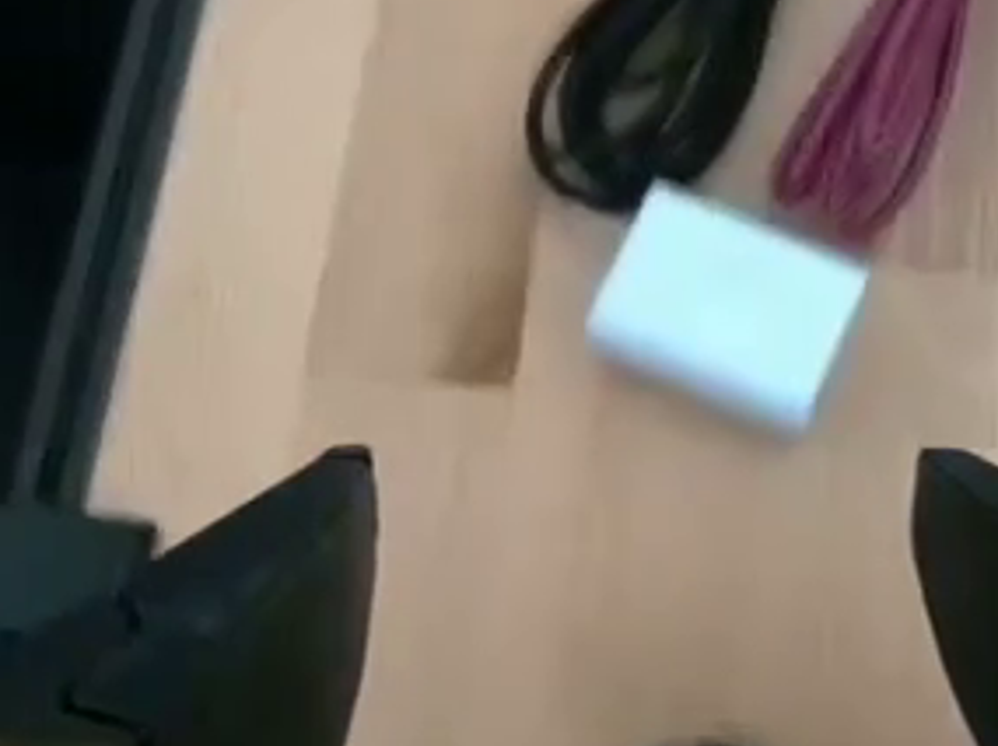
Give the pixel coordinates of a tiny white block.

(x=730, y=309)

